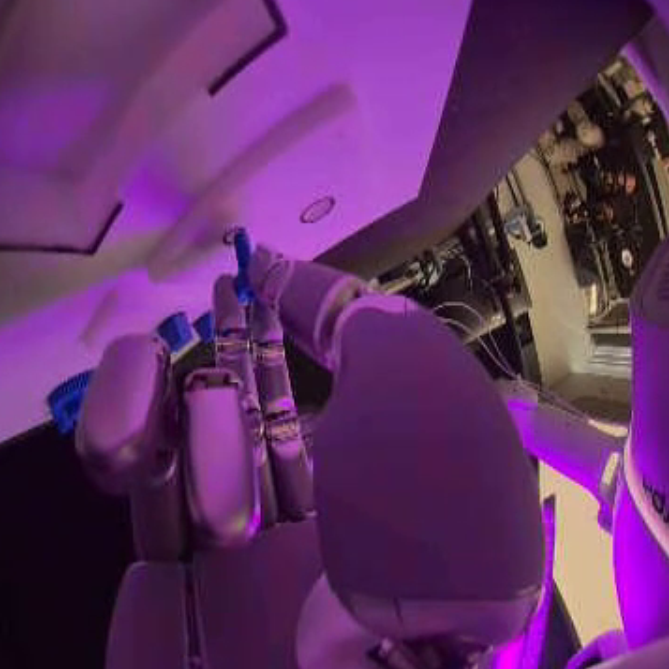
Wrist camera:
Q: Is the spot at x=495, y=156 more remote from the camera than the spot at x=293, y=152? (Y/N)
A: Y
Q: Quick one: depth of the spot at x=270, y=173? Answer in a sentence.
A: Relative to the camera, the spot at x=270, y=173 sits at a depth of 9.4 centimetres.
Q: Need the farther of the spot at x=368, y=182 and the spot at x=203, y=182 from the camera. Answer in a sentence.
A: Of the spot at x=368, y=182 and the spot at x=203, y=182, the more distant from the viewpoint is the spot at x=368, y=182.
Q: How far away does the spot at x=117, y=308 sit from the point where this was shot? Tell me briefly.
A: The depth of the spot at x=117, y=308 is 10.6 centimetres.
Q: How far is the spot at x=495, y=156 away from the spot at x=270, y=173? Answer in a sentence.
A: A string stretched from the spot at x=495, y=156 to the spot at x=270, y=173 would measure 24.1 centimetres.
Q: Compute the depth of the spot at x=355, y=109 in camera coordinates. Answer in a sentence.
A: The distance from the camera to the spot at x=355, y=109 is 8.9 centimetres.
